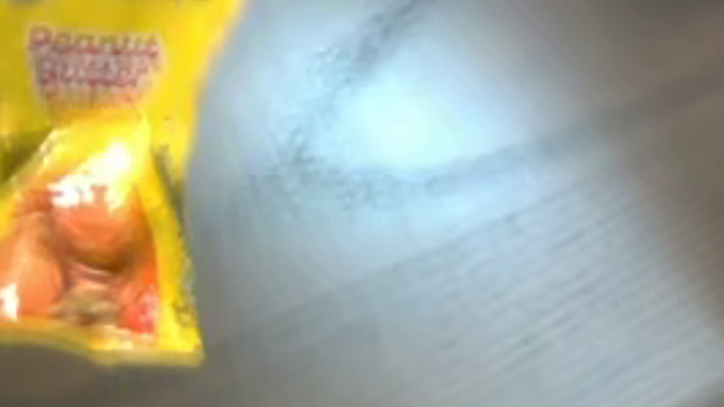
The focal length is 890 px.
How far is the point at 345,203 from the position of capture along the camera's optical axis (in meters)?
0.22

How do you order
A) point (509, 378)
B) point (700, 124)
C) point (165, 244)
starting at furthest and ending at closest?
point (509, 378)
point (700, 124)
point (165, 244)

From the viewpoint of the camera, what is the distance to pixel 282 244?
0.22 m

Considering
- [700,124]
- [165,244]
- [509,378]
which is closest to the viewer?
[165,244]

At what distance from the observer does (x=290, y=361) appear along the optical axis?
0.24 metres

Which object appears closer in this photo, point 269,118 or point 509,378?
point 269,118

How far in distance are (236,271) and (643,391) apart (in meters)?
0.14

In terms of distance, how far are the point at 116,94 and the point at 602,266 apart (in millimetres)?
147

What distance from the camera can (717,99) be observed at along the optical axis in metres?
0.23

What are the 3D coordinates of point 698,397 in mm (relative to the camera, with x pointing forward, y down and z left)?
(286, 59, -101)

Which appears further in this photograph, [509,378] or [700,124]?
[509,378]

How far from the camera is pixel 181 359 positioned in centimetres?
22.9

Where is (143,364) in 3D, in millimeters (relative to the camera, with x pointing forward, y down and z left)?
(227, 41, 57)

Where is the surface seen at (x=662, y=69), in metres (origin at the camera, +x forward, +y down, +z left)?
(0.220, -0.032, -0.071)

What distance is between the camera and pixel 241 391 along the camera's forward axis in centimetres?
23.9

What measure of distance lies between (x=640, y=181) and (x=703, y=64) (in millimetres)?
33

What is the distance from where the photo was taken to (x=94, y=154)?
0.521 ft

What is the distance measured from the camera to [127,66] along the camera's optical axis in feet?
0.50

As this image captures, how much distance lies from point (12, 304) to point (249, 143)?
63 mm

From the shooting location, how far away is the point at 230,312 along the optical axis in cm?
22.5

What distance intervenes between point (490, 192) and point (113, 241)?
9.7 centimetres
